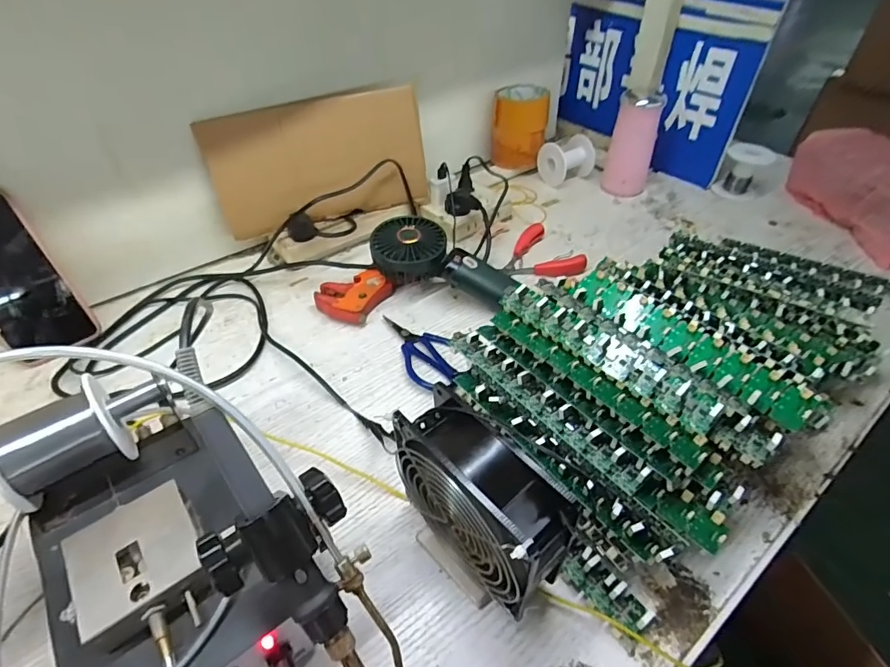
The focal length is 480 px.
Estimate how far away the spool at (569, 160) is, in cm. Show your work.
Edge pixels: (537, 168), (595, 151)
Physical size ≈ 9.6 cm
Size in pixels = √((595 - 537)² + (168 - 151)²) = 60 px
Depth = focal length × physical size / size in pixels = 480 × 9.6 / 60 = 76.8 cm
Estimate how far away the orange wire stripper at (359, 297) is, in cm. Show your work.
Edge pixels: (377, 269), (330, 318)
Physical size ≈ 8.0 cm
Size in pixels = √((377 - 330)² + (318 - 269)²) = 68 px
Depth = focal length × physical size / size in pixels = 480 × 8.0 / 68 = 56.5 cm
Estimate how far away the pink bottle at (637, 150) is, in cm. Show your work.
Edge pixels: (644, 93), (619, 196)
Physical size ≈ 15.8 cm
Size in pixels = √((644 - 619)² + (196 - 93)²) = 106 px
Depth = focal length × physical size / size in pixels = 480 × 15.8 / 106 = 71.5 cm
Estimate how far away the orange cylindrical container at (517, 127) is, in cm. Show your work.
Edge pixels: (524, 84), (515, 170)
Physical size ≈ 14.1 cm
Size in pixels = √((524 - 515)² + (170 - 84)²) = 86 px
Depth = focal length × physical size / size in pixels = 480 × 14.1 / 86 = 78.7 cm
